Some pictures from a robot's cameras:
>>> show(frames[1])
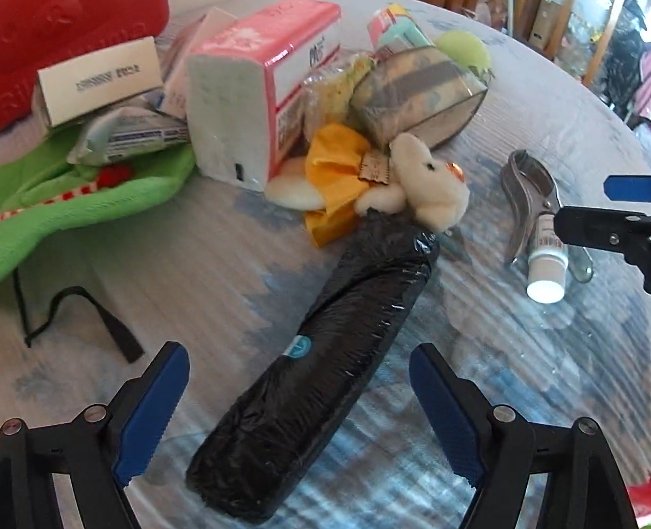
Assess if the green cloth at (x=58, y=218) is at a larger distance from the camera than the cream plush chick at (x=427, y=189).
No

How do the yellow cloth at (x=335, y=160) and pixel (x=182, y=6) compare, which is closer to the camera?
yellow cloth at (x=335, y=160)

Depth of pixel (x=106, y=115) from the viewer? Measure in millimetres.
136

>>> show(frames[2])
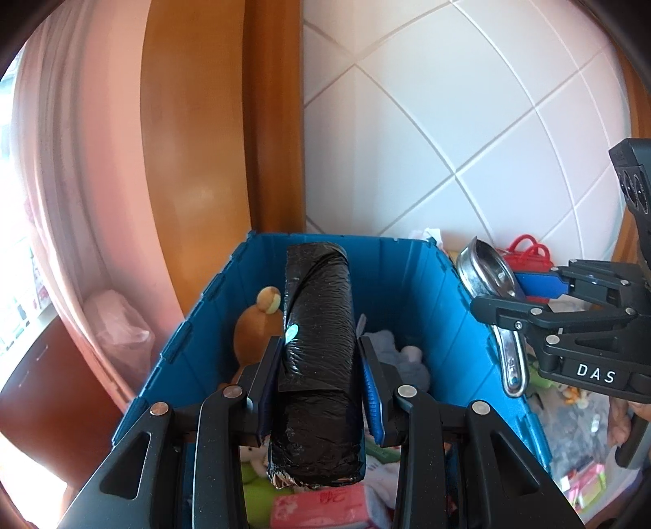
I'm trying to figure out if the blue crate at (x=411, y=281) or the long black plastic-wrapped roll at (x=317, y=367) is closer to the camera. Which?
long black plastic-wrapped roll

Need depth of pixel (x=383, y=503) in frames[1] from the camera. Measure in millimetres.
112

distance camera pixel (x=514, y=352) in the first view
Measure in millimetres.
152

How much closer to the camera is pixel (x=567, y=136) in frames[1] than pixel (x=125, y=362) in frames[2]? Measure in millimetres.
499

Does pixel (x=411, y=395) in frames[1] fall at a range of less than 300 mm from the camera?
Yes

